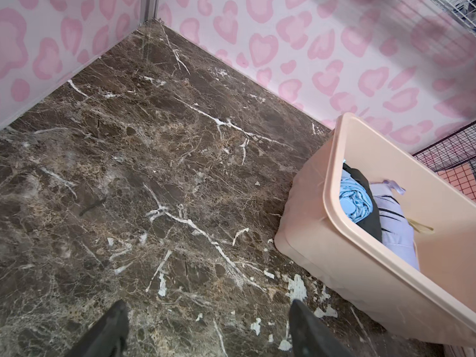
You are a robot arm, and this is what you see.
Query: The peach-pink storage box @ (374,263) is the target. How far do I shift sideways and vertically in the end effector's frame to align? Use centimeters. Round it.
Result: Move 19 cm to the right and 9 cm down.
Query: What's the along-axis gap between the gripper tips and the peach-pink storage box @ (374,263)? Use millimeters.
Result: 118 mm more.
